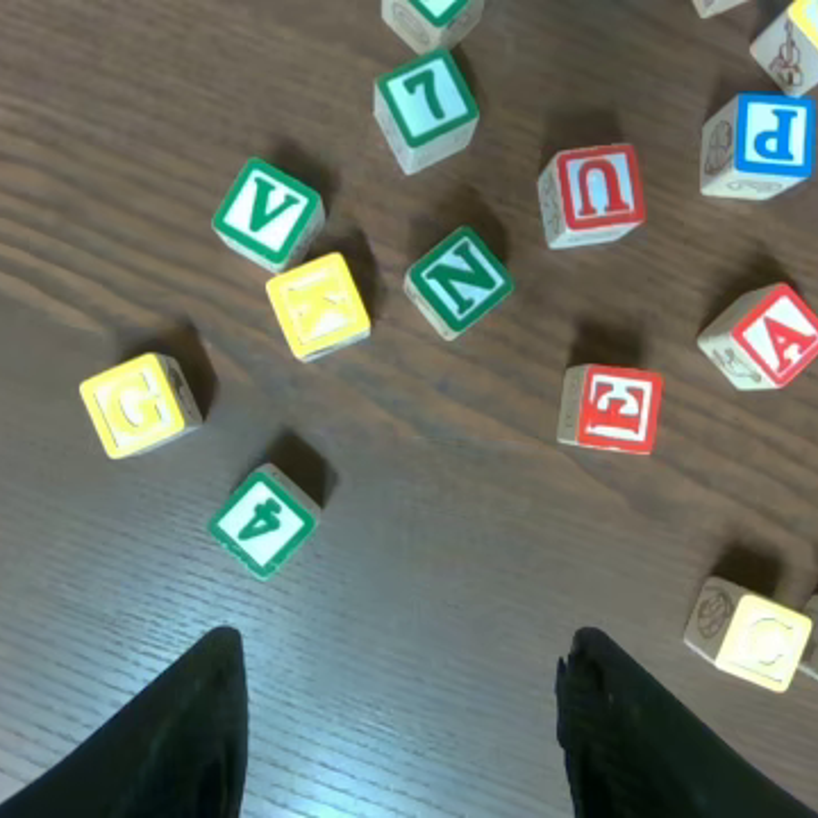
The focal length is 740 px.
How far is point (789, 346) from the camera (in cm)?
27.3
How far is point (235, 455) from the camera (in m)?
0.296
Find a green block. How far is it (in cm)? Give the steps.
Location: (264, 523)
Edge pixels: (235, 554), (296, 487)
Size in pixels = √((296 − 235)² + (554 − 487)²) = 91 px
Actual size ≈ 3.2 cm
Distance = focal length × actual size / size in pixels = 740 × 3.2 / 91 = 26.0 cm
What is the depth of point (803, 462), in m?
0.304
